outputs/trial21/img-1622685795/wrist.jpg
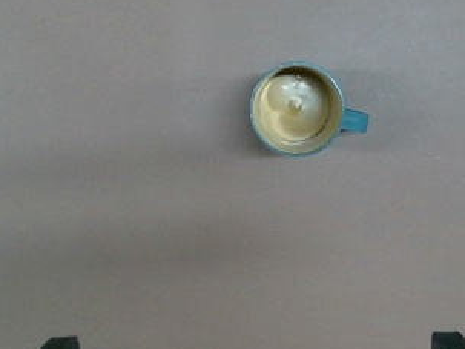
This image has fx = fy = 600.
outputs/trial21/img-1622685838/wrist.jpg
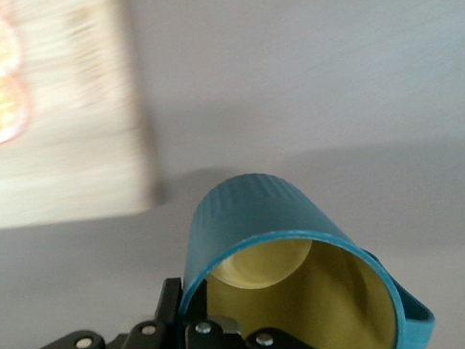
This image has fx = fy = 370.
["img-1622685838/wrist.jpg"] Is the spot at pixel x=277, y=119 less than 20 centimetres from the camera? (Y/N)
N.
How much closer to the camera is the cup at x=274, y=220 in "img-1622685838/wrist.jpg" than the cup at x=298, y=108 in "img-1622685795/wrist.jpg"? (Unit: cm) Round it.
44 centimetres.
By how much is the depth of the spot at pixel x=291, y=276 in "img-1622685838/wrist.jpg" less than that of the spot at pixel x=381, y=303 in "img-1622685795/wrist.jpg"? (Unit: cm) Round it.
36 centimetres.
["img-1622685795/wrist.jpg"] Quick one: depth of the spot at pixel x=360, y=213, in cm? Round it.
Approximately 60 centimetres.
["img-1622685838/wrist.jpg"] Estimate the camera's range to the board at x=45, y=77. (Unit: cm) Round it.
Approximately 26 centimetres.
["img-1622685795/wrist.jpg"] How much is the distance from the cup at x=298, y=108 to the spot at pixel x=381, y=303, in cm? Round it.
Approximately 22 centimetres.
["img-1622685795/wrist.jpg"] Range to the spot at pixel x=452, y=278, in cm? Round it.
Approximately 60 centimetres.
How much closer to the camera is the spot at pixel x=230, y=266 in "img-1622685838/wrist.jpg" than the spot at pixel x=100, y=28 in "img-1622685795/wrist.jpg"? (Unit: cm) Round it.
36 centimetres.
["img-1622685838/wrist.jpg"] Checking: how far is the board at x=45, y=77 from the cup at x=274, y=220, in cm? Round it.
Approximately 21 centimetres.
